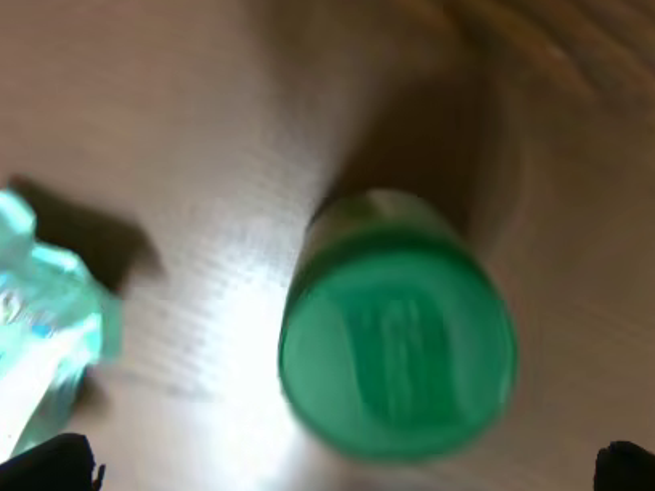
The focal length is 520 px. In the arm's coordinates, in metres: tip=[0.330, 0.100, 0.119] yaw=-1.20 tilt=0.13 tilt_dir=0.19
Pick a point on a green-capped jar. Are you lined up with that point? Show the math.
Green-capped jar: pixel (398, 348)
Going straight down, the gripper lands at: (337, 349)
Error right in the image ≈ 0.016 m
Error up in the image ≈ 0.000 m
Image right, in the arm's axes = (cos(yaw), sin(yaw)) = (cos(-1.20), sin(-1.20)) = (0.362, -0.932)
Image up, in the arm's axes = (-sin(yaw), cos(yaw)) = (0.932, 0.362)
Move = error right · image right + error up · image up = 0.016 · (0.362, -0.932) + 0.000 · (0.932, 0.362) = (0.006, -0.015) m
Goal = tip + move = (0.330, 0.100) + (0.006, -0.015) = (0.336, 0.085) m
Length of the move = √(0.006² + (-0.015)²) = 0.016 m
Lined up (within 0.02 m)? 0.016 < 0.02, so yes
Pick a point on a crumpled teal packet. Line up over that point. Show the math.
Crumpled teal packet: pixel (10, 339)
Going straight down, the gripper lands at: (337, 349)
Error right in the image ≈ -0.118 m
Error up in the image ≈ -0.019 m
Image right, in the arm's axes = (cos(yaw), sin(yaw)) = (cos(-1.20), sin(-1.20)) = (0.362, -0.932)
Image up, in the arm's axes = (-sin(yaw), cos(yaw)) = (0.932, 0.362)
Move = error right · image right + error up · image up = -0.118 · (0.362, -0.932) + (-0.019) · (0.932, 0.362) = (-0.060, 0.103) m
Goal = tip + move = (0.330, 0.100) + (-0.060, 0.103) = (0.270, 0.203) m
Length of the move = √((-0.060)² + 0.103²) = 0.119 m
Lined up to begin with (within 0.02 m)? 0.119 ≥ 0.02, so no
